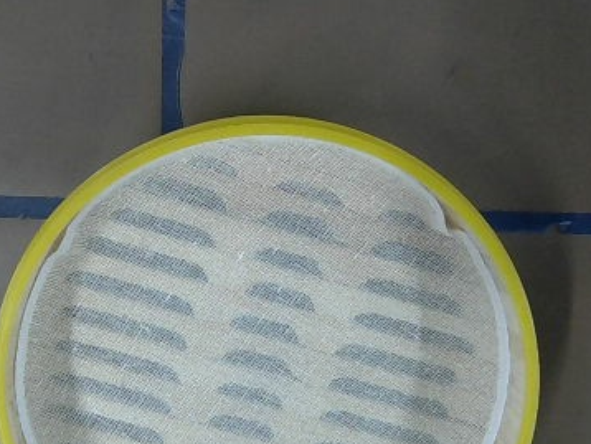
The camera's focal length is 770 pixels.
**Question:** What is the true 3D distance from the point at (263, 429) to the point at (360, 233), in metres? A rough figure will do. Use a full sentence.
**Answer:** The point at (263, 429) and the point at (360, 233) sit about 0.10 m from each other.

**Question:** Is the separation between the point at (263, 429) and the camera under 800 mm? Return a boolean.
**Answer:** true

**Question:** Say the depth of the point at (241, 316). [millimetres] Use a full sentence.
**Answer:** The point at (241, 316) lies at roughly 334 mm from the camera.

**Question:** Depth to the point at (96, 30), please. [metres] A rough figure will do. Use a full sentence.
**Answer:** The range from the camera to the point at (96, 30) is 0.34 m.

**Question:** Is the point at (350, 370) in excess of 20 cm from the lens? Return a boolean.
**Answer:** true

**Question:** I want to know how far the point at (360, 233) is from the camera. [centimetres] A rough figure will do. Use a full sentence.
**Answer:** The range from the camera to the point at (360, 233) is 33 cm.

